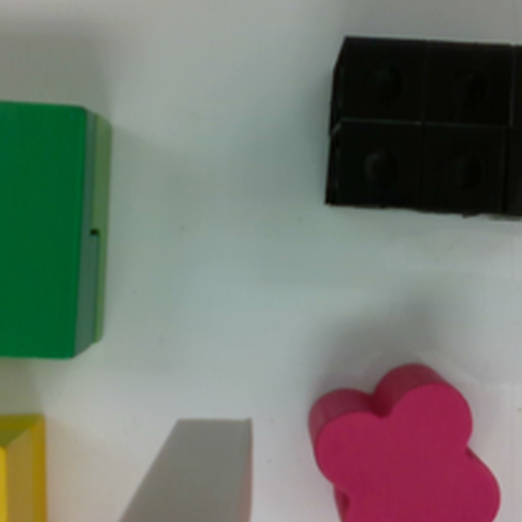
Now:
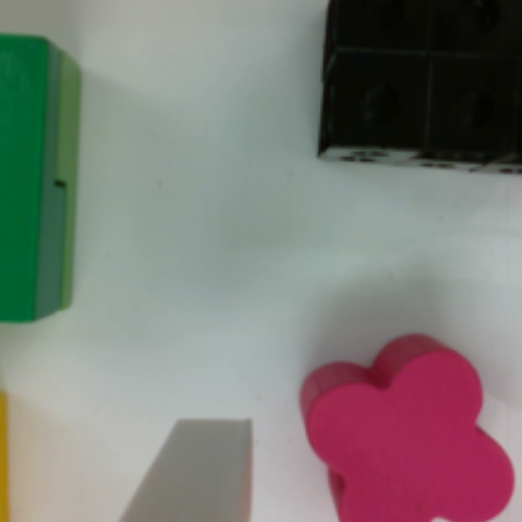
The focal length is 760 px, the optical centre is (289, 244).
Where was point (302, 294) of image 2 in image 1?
[310, 327]
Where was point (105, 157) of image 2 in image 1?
[133, 204]
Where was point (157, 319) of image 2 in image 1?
[180, 349]
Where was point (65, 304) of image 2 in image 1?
[98, 337]
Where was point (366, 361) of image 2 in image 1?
[369, 388]
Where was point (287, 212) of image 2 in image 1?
[297, 253]
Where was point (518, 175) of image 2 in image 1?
[506, 221]
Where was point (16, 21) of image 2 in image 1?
[52, 81]
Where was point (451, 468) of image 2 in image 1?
[443, 488]
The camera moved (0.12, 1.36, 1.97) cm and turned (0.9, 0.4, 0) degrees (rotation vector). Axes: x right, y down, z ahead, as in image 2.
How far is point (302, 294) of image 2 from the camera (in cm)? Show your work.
Match in image 1: (310, 327)
Lens distortion: small
With the camera's turn undone = (310, 327) rotated by (-0.9, -0.4, 0) degrees = (305, 339)
Shift in y = 339 - 294 = 45 px
Pixels from centre = 339 - 244 = 95 px
Depth = (focal length · move down - pixels from centre · move ahead) / shift = (760 · 1.36 - 95 · 1.97) / 45 = (1033.6 - 187.15) / 45 = 846.45 / 45 = 18.8 cm
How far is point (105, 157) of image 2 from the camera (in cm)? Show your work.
Match in image 1: (133, 204)
Lens distortion: small
With the camera's turn undone = (133, 204) rotated by (-0.9, -0.4, 0) degrees = (128, 216)
Shift in y = 216 - 157 = 59 px
Pixels from centre = 216 - 244 = -28 px
Depth = (focal length · move down - pixels from centre · move ahead) / shift = (760 · 1.36 - (-28) · 1.97) / 59 = (1033.6 - (-55.16)) / 59 = 1088.76 / 59 = 18.5 cm
